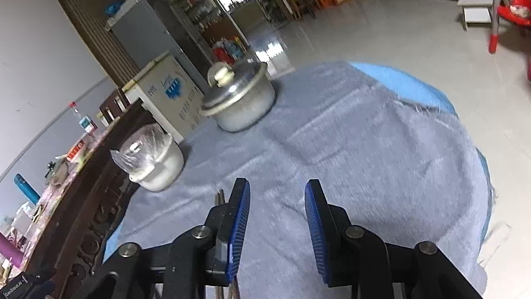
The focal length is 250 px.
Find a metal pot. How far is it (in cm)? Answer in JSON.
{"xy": [242, 95], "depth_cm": 56.6}
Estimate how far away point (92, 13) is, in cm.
231.3
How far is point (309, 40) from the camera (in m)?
2.95
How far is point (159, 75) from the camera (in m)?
2.07
